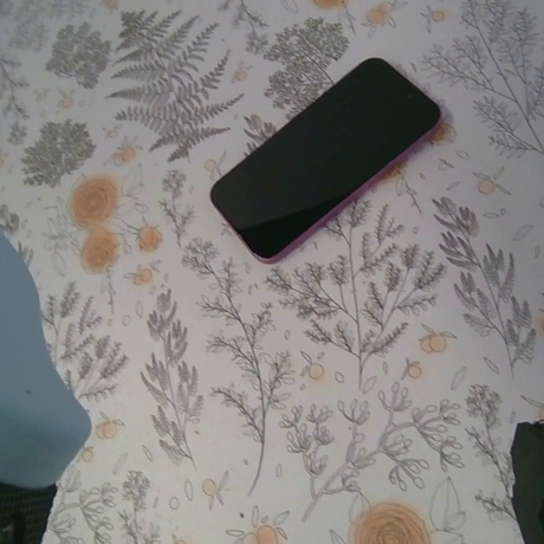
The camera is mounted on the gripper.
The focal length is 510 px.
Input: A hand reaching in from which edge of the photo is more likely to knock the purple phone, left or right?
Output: Right
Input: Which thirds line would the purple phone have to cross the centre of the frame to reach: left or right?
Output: Left
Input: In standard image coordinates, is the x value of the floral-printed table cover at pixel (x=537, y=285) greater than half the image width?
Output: Yes
